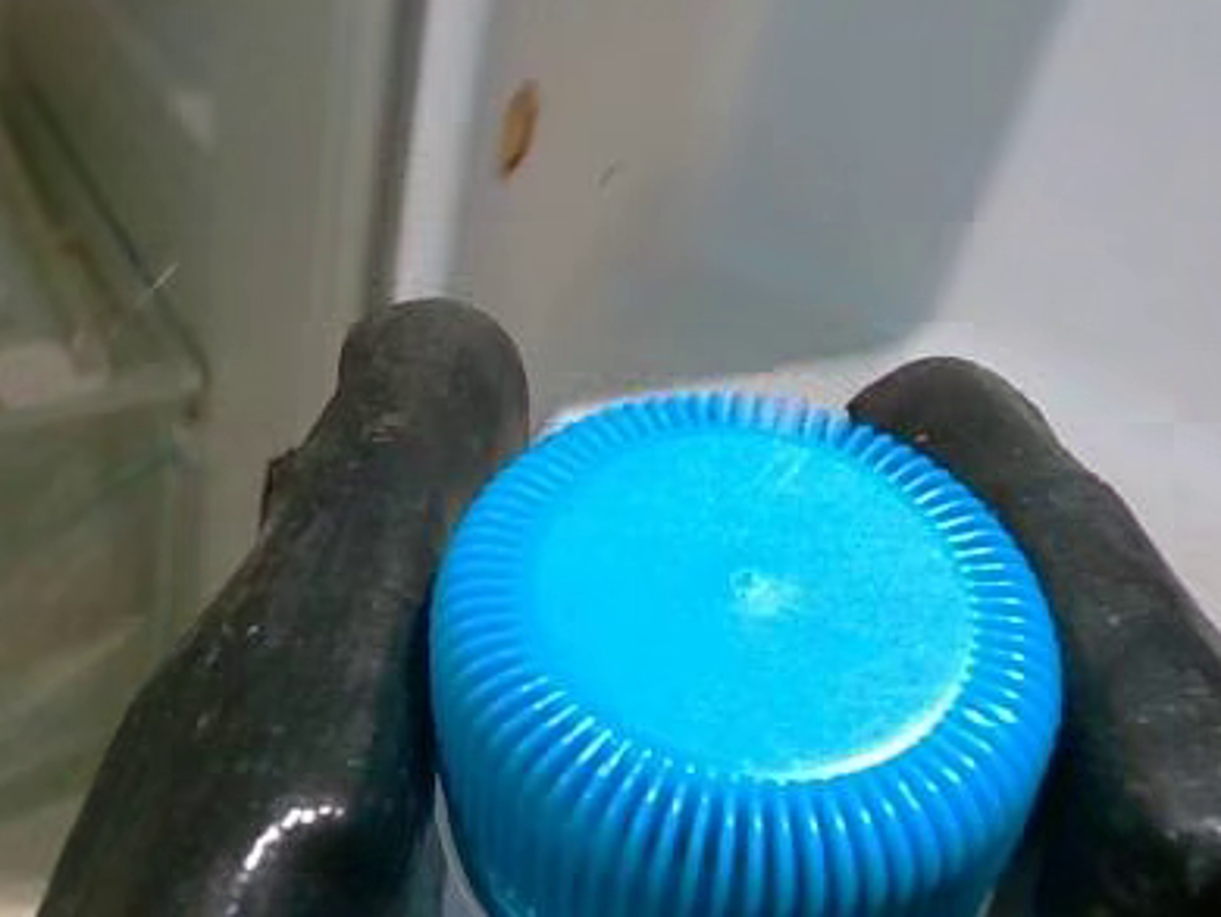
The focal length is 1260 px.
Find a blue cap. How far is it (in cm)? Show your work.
Pixel: (749, 686)
Edge pixels: (436, 718), (1059, 718)
Size in pixels = 1059 - 436 = 623 px
True size ≈ 3.2 cm
Depth = focal length × true size / size in pixels = 1260 × 3.2 / 623 = 6.5 cm
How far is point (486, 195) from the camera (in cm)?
20.3
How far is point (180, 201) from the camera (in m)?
0.437
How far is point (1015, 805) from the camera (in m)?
0.062
